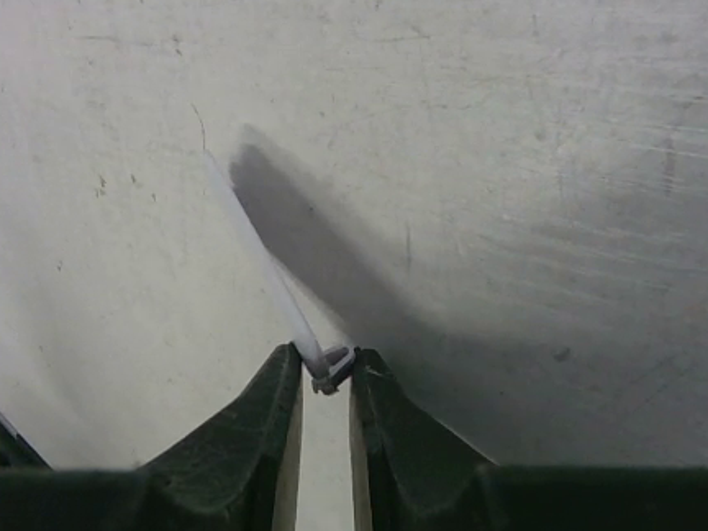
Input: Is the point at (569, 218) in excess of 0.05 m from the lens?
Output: Yep
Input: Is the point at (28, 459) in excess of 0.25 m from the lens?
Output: Yep
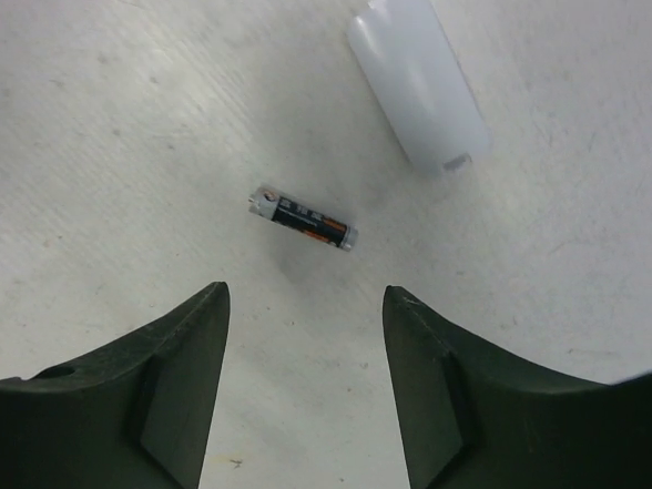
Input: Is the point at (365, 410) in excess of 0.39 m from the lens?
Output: Nope
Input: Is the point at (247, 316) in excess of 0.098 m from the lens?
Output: Yep
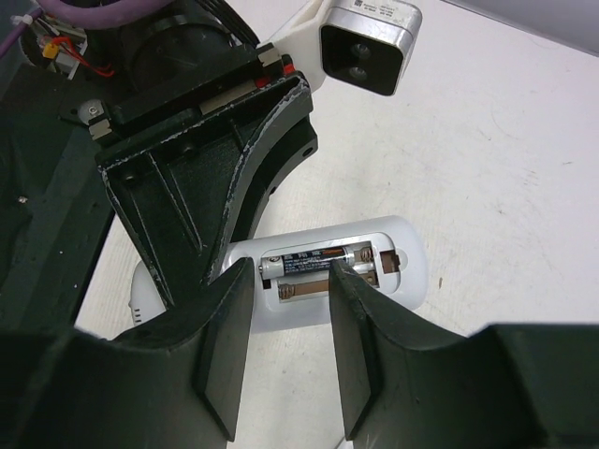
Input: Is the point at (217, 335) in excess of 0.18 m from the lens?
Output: Nope
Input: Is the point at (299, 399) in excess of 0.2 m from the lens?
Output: Yep
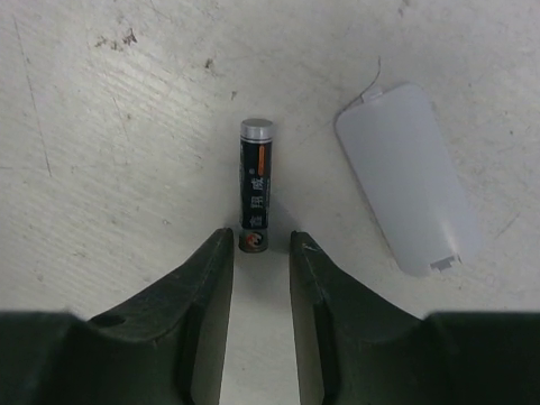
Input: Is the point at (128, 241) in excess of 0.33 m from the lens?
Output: Nope
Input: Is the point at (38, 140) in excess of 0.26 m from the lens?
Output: Nope
